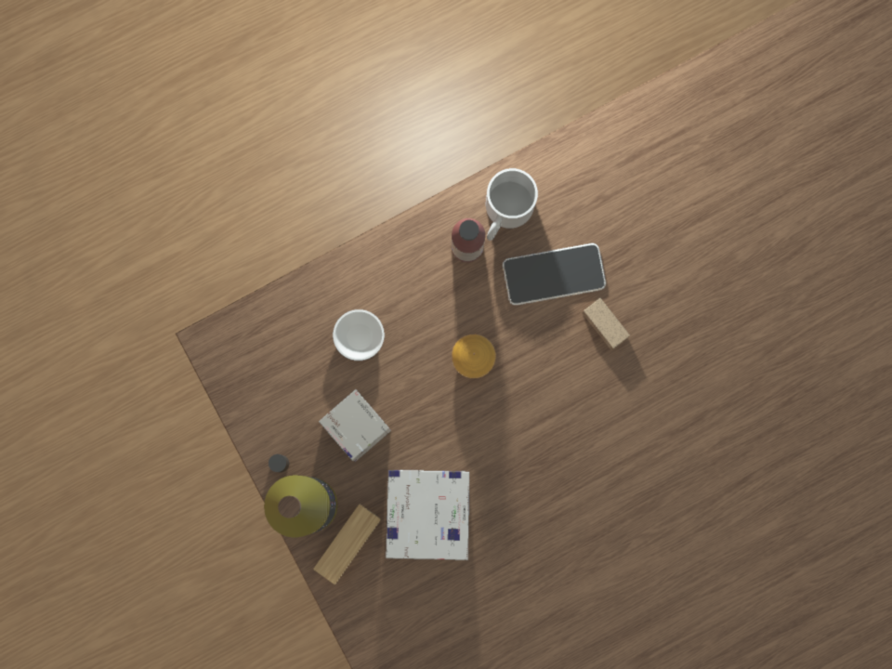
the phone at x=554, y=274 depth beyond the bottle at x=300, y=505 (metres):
0.3
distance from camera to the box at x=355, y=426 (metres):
2.2
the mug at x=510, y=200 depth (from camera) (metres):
2.3
